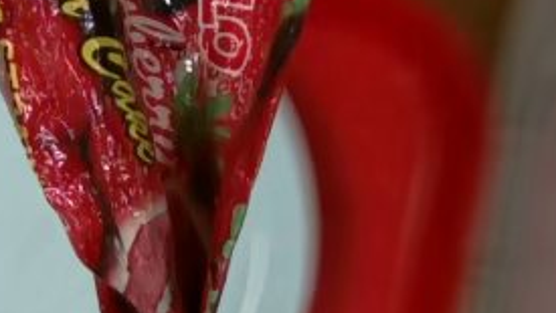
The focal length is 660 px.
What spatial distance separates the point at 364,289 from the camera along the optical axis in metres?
0.22

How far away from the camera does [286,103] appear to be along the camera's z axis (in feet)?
0.67

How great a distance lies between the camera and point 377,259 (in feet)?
0.72

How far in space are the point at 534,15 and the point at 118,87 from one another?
0.18 meters

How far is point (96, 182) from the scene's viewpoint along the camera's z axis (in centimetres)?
9.0

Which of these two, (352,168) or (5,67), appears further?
(352,168)

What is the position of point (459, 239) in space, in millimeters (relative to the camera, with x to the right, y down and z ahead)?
(55, 25, 212)

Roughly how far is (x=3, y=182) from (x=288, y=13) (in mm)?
150

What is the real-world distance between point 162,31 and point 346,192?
5.57 inches

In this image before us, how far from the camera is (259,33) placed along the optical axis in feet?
0.28

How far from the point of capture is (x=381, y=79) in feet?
0.72

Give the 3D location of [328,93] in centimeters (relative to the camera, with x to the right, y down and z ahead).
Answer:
(1.6, -2.1, 21.7)

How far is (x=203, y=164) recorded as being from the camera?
88 millimetres

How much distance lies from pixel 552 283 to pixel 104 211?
172 mm

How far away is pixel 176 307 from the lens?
3.47 inches

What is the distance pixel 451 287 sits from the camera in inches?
8.35

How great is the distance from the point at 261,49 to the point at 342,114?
13.3 cm

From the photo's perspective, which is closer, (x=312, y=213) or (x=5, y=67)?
(x=5, y=67)

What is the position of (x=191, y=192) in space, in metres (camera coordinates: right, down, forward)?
(-0.012, 0.005, 0.088)

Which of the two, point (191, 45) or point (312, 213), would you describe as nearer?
point (191, 45)
